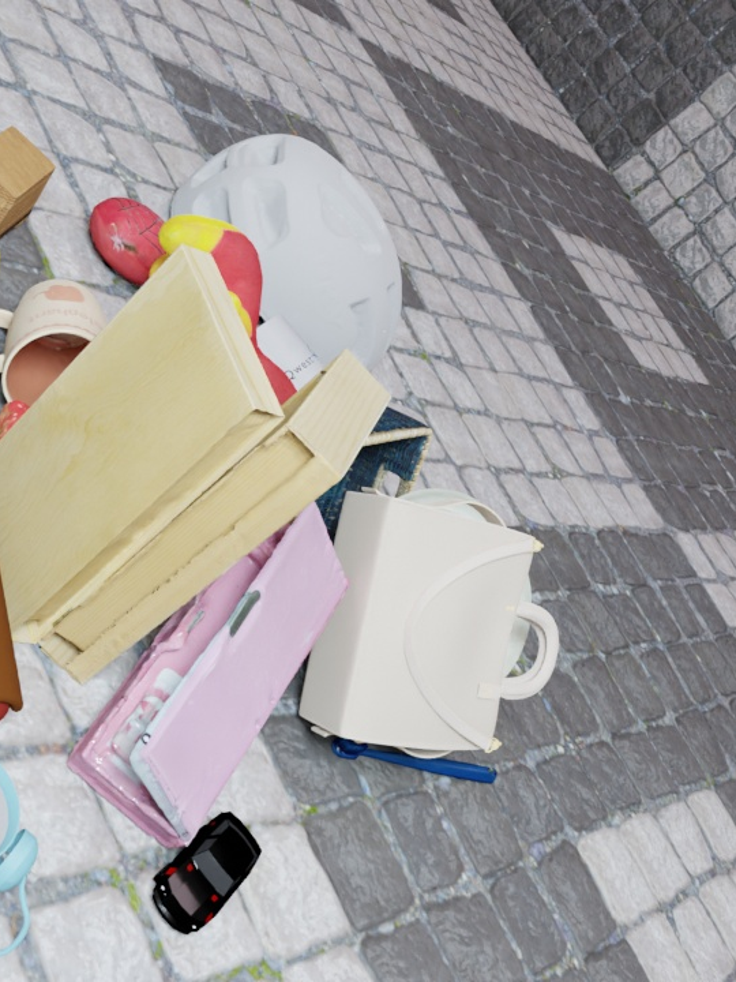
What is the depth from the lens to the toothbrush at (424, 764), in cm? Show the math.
Opposite edges: (332, 746), (495, 778)
True size parallel to the image plane ≈ 13.4 cm
Apparent size = √((495 - 332)² + (778 - 746)²) = 166 px
Focal length ≈ 1250 px
Depth = focal length · true size / apparent size = 1250 · 13.4 / 166 = 100.9 cm
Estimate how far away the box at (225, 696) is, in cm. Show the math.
Opposite edges: (326, 528), (121, 812)
True size parallel to the image plane ≈ 22.6 cm
Apparent size = √((326 - 121)² + (812 - 528)²) = 350 px
Depth = focal length · true size / apparent size = 1250 · 22.6 / 350 = 80.7 cm
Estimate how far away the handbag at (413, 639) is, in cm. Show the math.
Opposite edges: (433, 500), (433, 756)
True size parallel to the image plane ≈ 19.4 cm
Apparent size = 756 - 500 = 256 px
Depth = focal length · true size / apparent size = 1250 · 19.4 / 256 = 94.7 cm
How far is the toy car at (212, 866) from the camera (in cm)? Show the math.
Opposite edges: (249, 830), (162, 918)
True size parallel to the image plane ≈ 7.6 cm
Apparent size = √((249 - 162)² + (918 - 830)²) = 124 px
Depth = focal length · true size / apparent size = 1250 · 7.6 / 124 = 76.6 cm
